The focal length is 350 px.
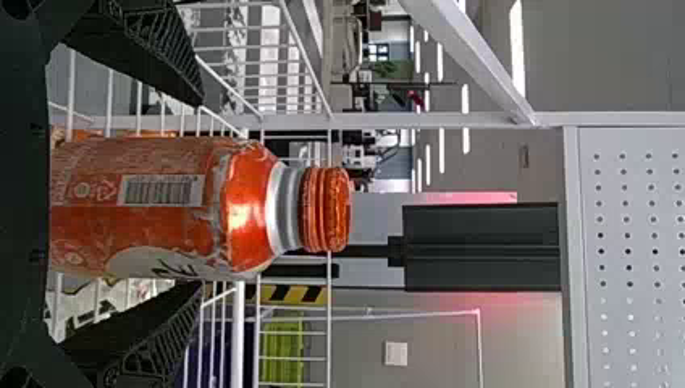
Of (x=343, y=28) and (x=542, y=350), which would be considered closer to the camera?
(x=542, y=350)

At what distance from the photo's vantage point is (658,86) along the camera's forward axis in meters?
2.107

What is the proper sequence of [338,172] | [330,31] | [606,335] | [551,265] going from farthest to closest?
[330,31] > [551,265] > [606,335] > [338,172]

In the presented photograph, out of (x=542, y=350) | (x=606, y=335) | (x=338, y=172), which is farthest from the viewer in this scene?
(x=542, y=350)

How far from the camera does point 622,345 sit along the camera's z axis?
0.339 m

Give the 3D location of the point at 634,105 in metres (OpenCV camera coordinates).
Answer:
(1.921, -0.572, 2.282)

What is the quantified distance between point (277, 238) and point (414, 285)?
1.276m

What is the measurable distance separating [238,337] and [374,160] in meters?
8.632

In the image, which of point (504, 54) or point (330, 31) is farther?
point (330, 31)

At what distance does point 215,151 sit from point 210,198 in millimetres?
22

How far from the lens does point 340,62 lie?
7.501m

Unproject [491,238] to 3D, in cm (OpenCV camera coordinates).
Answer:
(55.6, 17.1, 130.1)

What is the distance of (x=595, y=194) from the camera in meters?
0.351

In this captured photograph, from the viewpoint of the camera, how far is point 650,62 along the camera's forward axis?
2.166 meters

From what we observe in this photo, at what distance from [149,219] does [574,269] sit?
37.9 cm

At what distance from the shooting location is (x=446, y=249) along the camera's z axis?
4.234 ft

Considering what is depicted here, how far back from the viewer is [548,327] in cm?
185.5

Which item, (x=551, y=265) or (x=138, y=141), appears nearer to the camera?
(x=138, y=141)

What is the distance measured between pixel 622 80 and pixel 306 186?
3.077m

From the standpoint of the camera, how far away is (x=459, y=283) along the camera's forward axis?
1312mm

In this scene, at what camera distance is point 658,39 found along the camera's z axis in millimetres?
2120

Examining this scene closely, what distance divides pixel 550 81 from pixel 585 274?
3618 mm

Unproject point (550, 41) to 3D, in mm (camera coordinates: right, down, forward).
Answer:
(1971, -1439, 3294)
